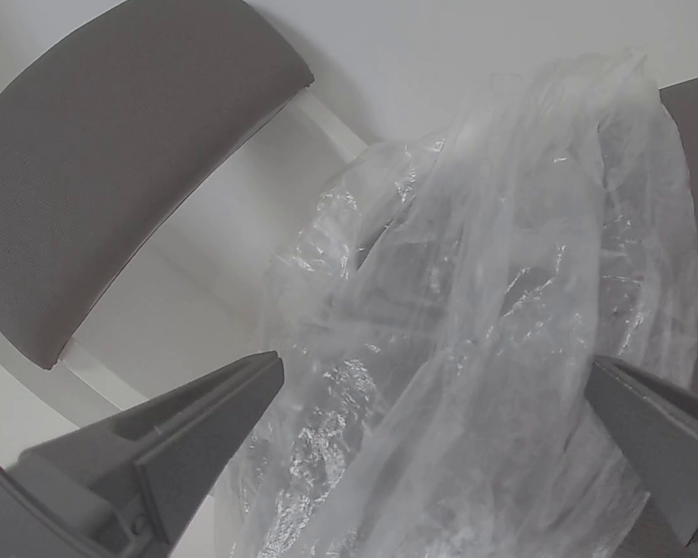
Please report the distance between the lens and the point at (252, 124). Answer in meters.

0.299 meters

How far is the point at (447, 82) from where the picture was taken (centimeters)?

35.7 centimeters

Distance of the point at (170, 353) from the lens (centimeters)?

42.6 centimeters

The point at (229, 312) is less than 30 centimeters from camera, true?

no

